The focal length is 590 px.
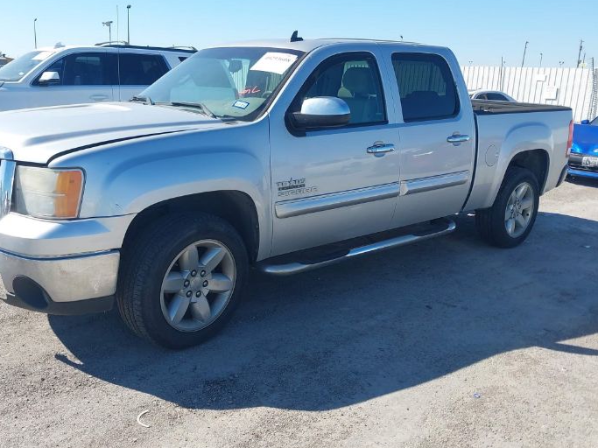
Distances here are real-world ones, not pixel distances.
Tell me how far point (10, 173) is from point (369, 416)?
2394 millimetres

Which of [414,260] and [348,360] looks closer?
[348,360]

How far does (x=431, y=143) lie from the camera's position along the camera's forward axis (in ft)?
16.3

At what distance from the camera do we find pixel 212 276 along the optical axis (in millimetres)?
3804

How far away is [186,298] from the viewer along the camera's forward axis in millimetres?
3683

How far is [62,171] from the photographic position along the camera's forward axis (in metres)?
3.11

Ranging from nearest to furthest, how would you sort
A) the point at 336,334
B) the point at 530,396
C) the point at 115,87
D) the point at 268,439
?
the point at 268,439 < the point at 530,396 < the point at 336,334 < the point at 115,87

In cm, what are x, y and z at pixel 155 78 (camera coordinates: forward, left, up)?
(963, 238, 242)

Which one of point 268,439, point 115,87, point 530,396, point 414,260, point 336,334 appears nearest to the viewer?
point 268,439

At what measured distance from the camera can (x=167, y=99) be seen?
461cm

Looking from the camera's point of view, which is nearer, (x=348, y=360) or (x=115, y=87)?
(x=348, y=360)

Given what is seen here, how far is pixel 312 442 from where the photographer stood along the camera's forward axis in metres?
2.93

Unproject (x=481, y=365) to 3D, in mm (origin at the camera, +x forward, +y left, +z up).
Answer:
(3788, -1165, -901)

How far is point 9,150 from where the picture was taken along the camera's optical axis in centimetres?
328

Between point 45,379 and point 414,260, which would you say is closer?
point 45,379

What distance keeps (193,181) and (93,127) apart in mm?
718

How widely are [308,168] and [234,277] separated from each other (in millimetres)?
925

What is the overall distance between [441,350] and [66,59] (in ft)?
24.6

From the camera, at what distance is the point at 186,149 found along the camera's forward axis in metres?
3.51

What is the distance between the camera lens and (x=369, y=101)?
4.65 metres

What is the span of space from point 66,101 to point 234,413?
715 cm

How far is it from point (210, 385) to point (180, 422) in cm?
38

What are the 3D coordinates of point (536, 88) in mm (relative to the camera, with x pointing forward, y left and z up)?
(22313, -8948, 5108)
